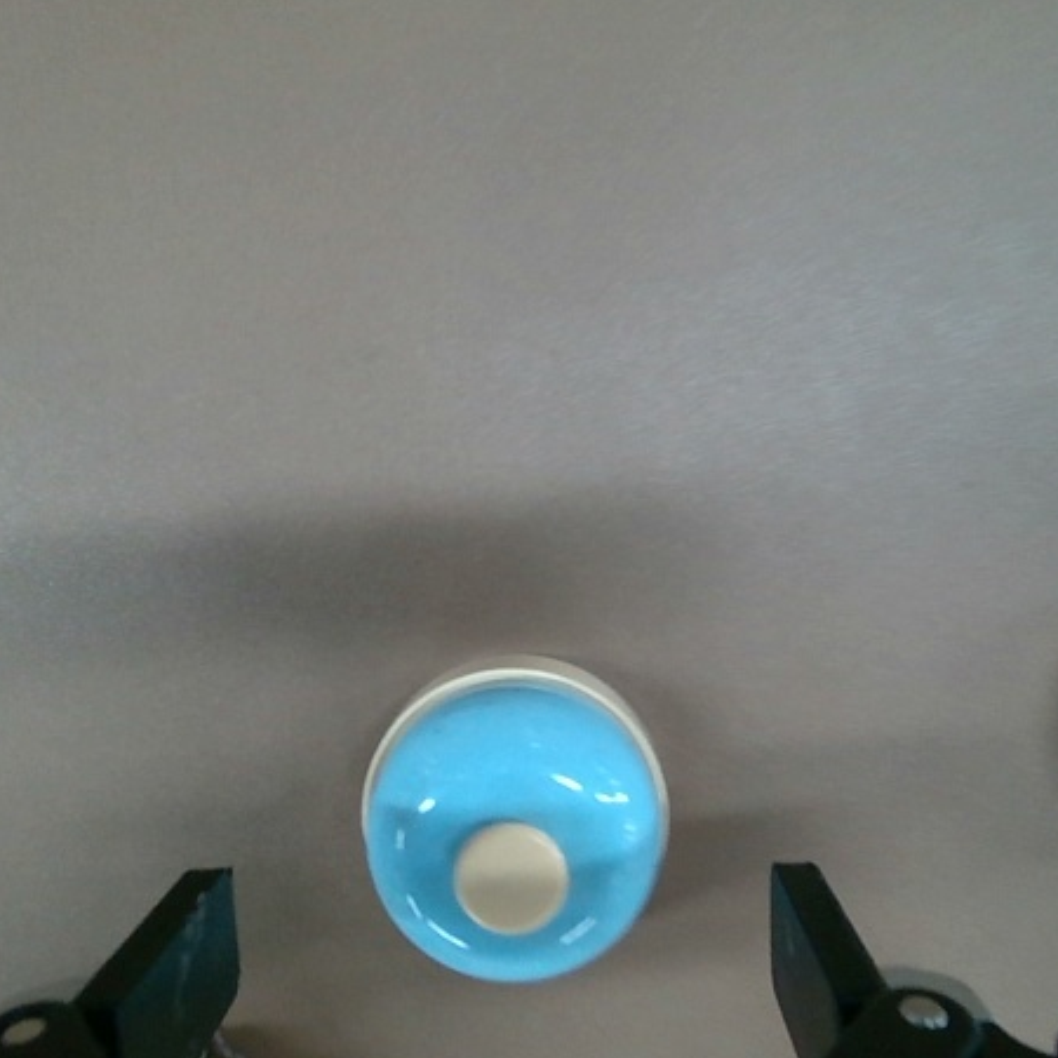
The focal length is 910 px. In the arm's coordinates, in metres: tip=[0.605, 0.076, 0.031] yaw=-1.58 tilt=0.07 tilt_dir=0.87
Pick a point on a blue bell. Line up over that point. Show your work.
Blue bell: at (513, 819)
Going straight down, the gripper lands at: (502, 882)
Error right in the picture: about 0.002 m
Error up in the picture: about 0.011 m
Picture right, in the arm's axes = (cos(yaw), sin(yaw)) = (cos(-1.58), sin(-1.58)) = (-0.009, -1.000)
Picture up, in the arm's axes = (-sin(yaw), cos(yaw)) = (1.000, -0.009)
Move = error right * picture right + error up * picture up = 0.002 * (-0.009, -1.000) + 0.011 * (1.000, -0.009) = (0.011, -0.002) m
New position = tip + move = (0.605, 0.076) + (0.011, -0.002) = (0.616, 0.074) m
Length of the move = sqrt(0.011^2 + (-0.002)^2) = 0.011 m
Lined up before the move (within 0.02 m)? 0.011 < 0.02, so yes
